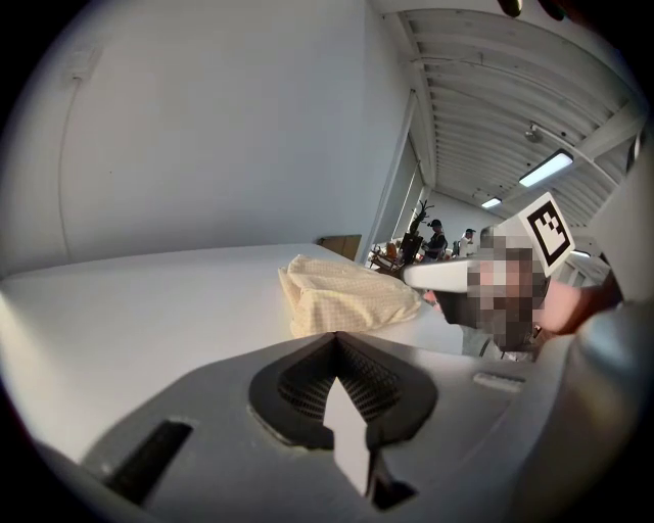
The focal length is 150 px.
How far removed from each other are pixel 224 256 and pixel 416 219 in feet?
9.777

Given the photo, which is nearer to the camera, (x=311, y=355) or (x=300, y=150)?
(x=311, y=355)

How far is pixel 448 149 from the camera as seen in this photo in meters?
2.099

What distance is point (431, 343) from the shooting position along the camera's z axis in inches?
9.30

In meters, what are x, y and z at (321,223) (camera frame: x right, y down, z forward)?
(-0.059, -0.218, 0.907)

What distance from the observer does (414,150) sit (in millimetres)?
2260

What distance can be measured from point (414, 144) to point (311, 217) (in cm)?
260.4

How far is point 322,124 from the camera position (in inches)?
23.19

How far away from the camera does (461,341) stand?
250mm

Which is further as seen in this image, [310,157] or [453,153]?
[453,153]

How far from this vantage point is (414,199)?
11.657ft

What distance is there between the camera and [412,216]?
12.519ft

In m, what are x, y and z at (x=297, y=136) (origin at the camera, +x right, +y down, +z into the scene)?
(-0.139, -0.513, 0.535)

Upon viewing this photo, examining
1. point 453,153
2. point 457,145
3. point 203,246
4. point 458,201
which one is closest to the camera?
point 203,246

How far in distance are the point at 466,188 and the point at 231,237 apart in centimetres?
509.6

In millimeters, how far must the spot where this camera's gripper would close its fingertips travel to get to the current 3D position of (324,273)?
209

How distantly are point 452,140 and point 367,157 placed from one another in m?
2.293

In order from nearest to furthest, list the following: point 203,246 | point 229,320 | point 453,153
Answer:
point 229,320 < point 203,246 < point 453,153

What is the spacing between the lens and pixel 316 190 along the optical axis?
2.492 feet

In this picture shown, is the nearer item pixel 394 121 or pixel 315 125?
pixel 315 125

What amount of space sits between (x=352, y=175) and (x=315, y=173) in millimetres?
348

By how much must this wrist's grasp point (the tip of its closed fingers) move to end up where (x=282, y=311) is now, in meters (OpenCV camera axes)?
(-0.087, 0.031, 0.127)

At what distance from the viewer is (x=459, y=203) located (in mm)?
3387

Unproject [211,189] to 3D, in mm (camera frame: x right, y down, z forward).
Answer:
(-379, -221, 390)

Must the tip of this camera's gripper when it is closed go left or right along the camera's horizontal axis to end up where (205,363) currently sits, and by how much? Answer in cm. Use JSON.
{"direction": "left", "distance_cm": 14.8}

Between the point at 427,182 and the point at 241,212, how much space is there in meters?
4.698

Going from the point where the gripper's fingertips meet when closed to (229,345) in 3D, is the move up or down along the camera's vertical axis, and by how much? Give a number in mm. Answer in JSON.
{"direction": "down", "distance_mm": 53}
